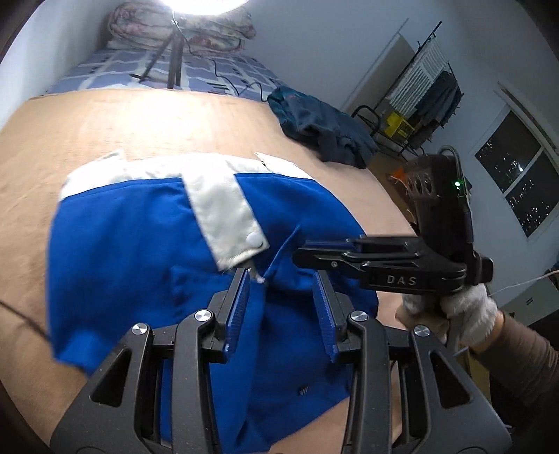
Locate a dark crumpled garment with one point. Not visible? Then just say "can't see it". (321, 126)
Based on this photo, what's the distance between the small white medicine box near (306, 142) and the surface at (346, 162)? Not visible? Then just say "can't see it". can't see it
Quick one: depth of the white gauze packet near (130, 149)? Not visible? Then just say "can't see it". can't see it
